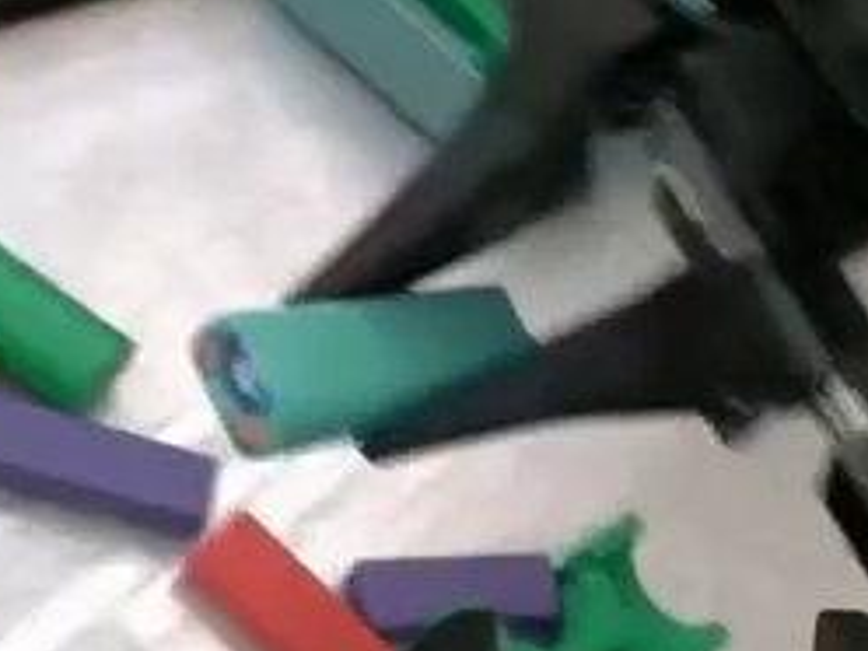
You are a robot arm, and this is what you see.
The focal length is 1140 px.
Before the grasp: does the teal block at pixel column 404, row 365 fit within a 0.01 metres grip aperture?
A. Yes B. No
B. No

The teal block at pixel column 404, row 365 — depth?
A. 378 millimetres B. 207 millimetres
B. 207 millimetres

